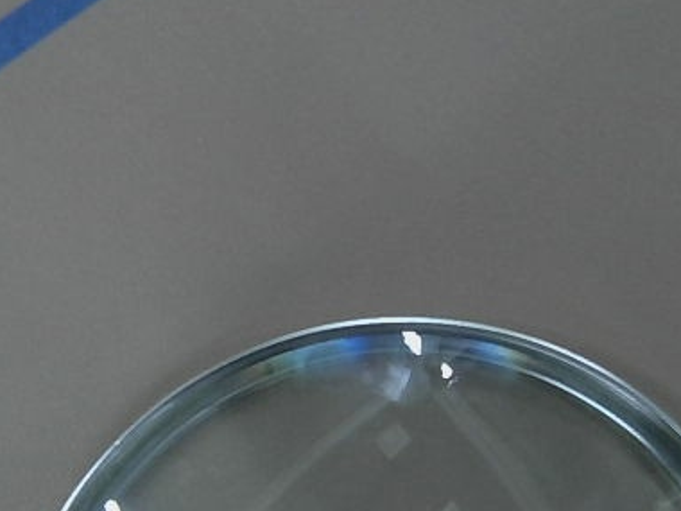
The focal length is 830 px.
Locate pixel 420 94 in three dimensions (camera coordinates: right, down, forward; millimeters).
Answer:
(19, -39, 205)

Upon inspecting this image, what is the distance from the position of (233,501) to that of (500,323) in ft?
0.25

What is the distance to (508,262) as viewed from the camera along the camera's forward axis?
0.20 meters

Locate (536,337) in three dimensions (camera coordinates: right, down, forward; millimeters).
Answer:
(46, 19, 195)

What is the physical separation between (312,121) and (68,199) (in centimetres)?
6.1

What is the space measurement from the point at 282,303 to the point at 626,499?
0.301ft

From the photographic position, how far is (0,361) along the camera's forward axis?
0.644 feet

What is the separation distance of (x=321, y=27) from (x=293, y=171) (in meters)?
0.04

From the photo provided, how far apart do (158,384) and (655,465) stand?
117 mm

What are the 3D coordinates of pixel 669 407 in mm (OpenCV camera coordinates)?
(77, 36, 192)

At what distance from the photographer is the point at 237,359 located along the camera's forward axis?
193 mm

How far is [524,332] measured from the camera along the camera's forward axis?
0.20 metres

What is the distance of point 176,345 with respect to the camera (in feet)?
0.65

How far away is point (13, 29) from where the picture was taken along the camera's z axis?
208mm

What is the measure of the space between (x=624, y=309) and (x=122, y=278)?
0.392 ft

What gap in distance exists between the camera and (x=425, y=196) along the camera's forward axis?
20.1cm

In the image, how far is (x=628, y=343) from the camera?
0.20 m

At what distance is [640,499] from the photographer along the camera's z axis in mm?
186
